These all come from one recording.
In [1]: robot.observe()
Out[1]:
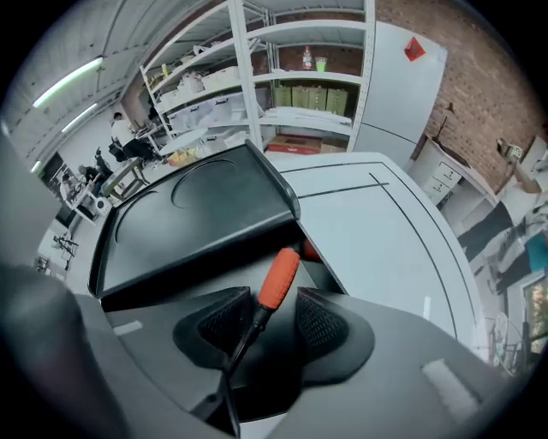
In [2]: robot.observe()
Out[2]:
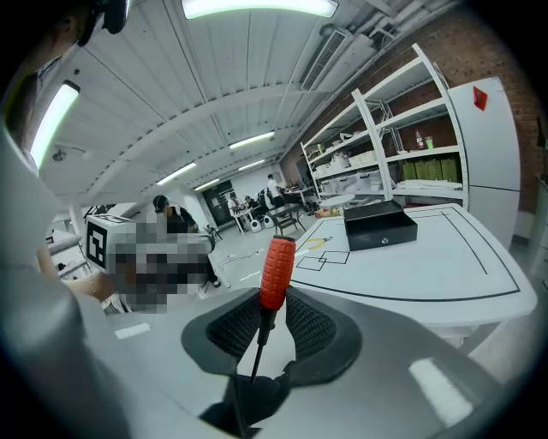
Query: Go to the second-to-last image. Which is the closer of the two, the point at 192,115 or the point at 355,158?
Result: The point at 355,158.
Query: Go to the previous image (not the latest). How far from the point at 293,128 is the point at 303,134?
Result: 17 cm.
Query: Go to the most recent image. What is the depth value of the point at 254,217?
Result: 497 cm.
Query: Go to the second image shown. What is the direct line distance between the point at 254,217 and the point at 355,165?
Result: 387 cm.
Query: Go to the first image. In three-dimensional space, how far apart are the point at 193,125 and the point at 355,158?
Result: 212 cm.
